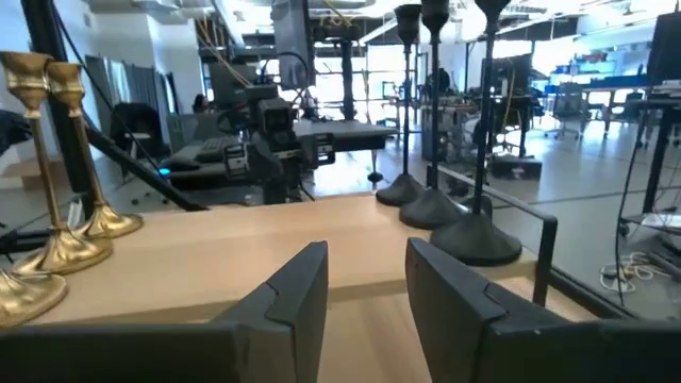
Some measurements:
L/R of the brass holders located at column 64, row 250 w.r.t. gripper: left
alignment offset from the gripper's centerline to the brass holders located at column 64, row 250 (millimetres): left: 225, down: 80
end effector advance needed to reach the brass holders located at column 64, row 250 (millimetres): 138
